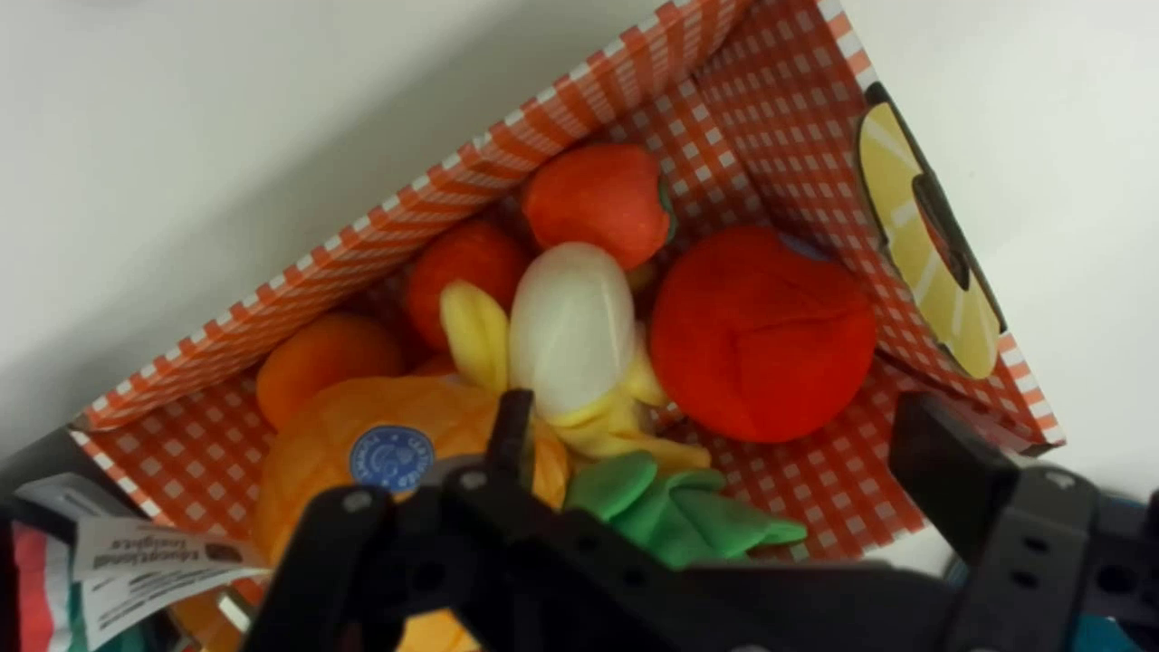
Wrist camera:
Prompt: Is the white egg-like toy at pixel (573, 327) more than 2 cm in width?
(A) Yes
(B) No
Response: A

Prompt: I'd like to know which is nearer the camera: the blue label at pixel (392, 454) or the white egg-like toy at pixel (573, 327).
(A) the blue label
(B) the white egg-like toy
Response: A

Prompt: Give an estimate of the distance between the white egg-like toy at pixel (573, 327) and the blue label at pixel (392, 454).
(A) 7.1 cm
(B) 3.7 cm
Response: A

